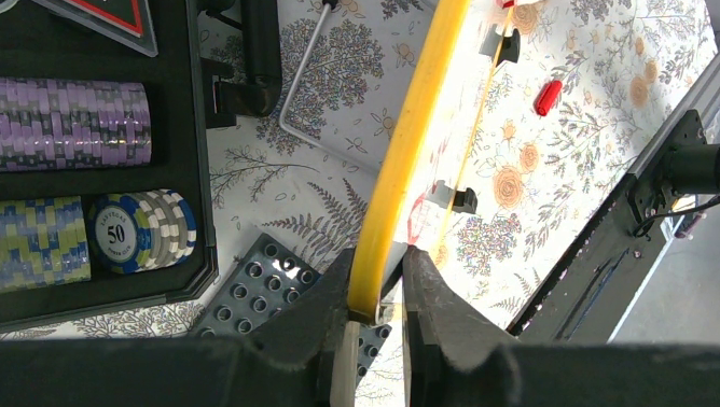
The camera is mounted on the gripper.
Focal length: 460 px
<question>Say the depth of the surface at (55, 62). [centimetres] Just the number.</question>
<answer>21</answer>
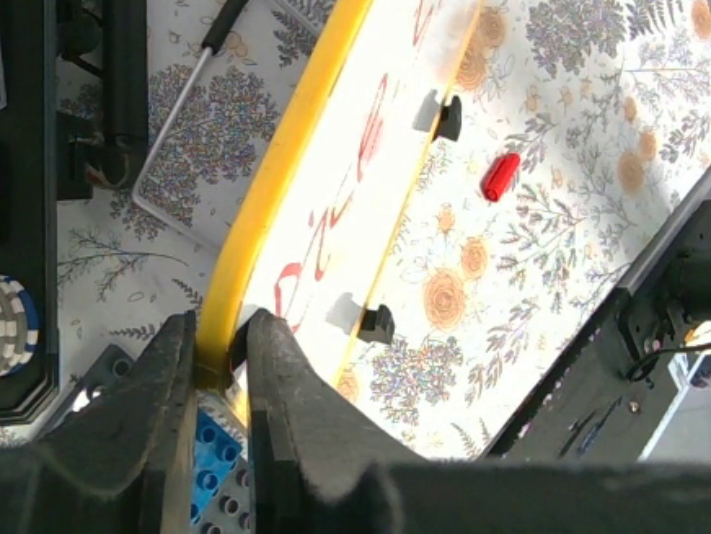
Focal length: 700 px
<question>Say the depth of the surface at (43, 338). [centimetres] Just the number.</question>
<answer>26</answer>
